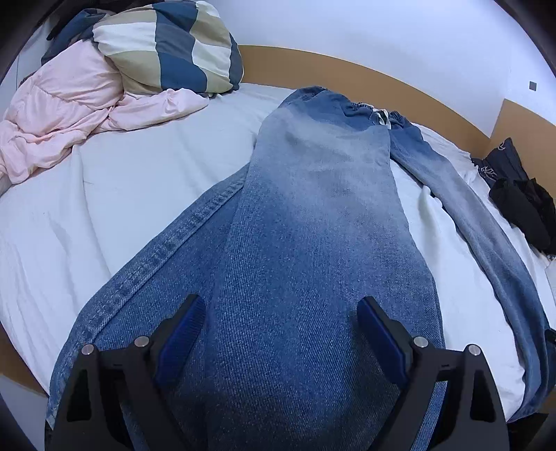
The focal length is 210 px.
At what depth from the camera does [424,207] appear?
234 millimetres

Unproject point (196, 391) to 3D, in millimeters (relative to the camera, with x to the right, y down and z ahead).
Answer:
(-38, 71, 75)

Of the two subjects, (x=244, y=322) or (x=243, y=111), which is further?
(x=243, y=111)

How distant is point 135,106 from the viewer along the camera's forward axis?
30.9 centimetres

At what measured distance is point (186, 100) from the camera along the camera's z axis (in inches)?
14.18

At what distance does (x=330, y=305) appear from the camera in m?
0.12

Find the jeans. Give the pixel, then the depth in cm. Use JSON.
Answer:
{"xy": [323, 222], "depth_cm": 17.4}

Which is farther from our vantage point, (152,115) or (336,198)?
(152,115)

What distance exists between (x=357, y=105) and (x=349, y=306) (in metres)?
0.72

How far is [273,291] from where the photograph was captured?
0.11 metres

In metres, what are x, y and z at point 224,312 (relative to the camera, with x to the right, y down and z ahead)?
(-0.026, 0.036, 0.097)

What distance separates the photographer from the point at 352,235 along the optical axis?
0.556 feet

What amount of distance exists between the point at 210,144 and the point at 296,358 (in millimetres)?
288

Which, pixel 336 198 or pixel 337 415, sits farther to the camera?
pixel 336 198

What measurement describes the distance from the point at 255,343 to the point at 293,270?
5.3 centimetres

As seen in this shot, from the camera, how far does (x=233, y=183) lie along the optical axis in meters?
0.19

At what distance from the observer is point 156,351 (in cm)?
6.1

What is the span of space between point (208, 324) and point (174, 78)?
55.6 centimetres
